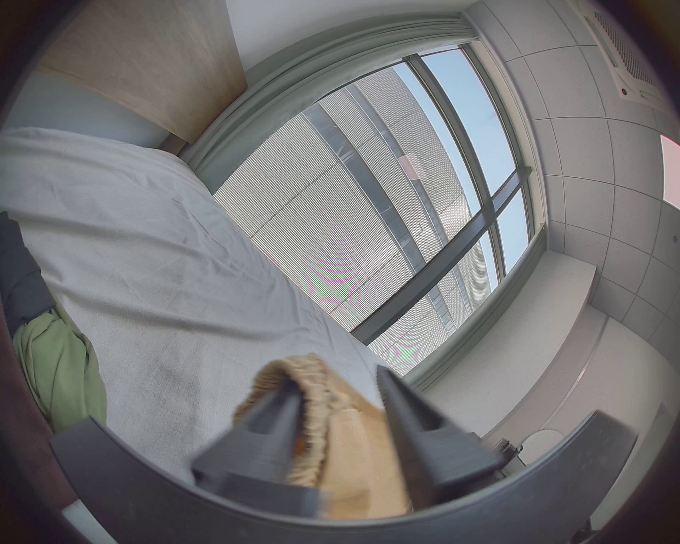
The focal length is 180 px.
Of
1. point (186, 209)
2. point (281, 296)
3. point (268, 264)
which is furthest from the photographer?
point (268, 264)

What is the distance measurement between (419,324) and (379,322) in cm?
41.7

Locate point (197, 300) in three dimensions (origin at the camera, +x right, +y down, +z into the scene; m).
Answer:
(-0.267, 0.054, 0.292)

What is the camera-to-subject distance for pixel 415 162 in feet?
3.62

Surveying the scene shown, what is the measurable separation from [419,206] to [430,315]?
921 millimetres

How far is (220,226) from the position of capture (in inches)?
24.24

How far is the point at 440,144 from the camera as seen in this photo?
3.638 feet

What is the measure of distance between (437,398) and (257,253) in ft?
6.91

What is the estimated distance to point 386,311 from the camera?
4.492 ft

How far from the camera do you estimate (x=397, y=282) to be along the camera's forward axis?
4.533 ft

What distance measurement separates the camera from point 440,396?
1.53m

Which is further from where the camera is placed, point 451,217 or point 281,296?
point 451,217

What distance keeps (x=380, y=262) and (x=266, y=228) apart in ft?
2.56

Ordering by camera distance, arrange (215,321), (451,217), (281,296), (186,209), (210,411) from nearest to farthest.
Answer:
1. (210,411)
2. (215,321)
3. (186,209)
4. (281,296)
5. (451,217)

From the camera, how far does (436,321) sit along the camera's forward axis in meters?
1.54

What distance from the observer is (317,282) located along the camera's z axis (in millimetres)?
1166

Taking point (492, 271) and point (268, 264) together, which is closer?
point (268, 264)

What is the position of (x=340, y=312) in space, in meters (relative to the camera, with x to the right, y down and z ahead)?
(0.009, 0.296, 1.307)

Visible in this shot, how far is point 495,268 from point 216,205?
8.396ft

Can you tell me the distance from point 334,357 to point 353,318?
701 mm

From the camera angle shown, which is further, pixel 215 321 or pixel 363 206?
pixel 363 206

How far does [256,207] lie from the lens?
35.69 inches

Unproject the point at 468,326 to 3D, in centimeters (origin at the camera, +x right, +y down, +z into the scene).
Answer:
(125.9, 52.7, 152.0)
